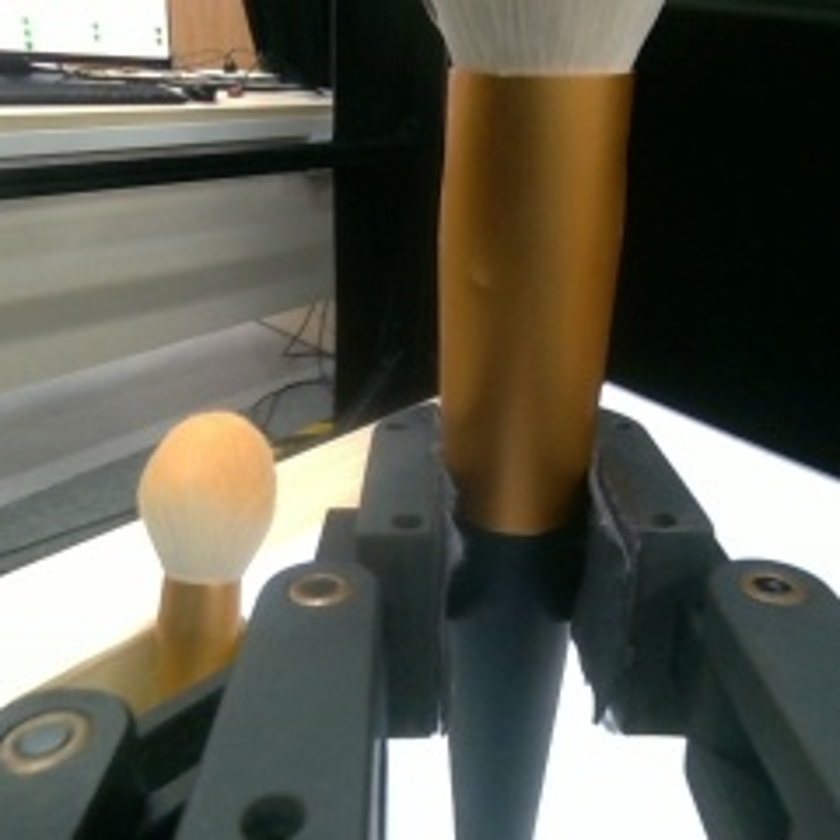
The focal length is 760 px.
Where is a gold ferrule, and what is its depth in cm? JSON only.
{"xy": [537, 127], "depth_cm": 7.3}
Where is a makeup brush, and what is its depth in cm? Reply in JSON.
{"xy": [204, 488], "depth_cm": 22.1}
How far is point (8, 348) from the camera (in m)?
1.385
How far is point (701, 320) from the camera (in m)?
1.043
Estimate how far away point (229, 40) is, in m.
1.998
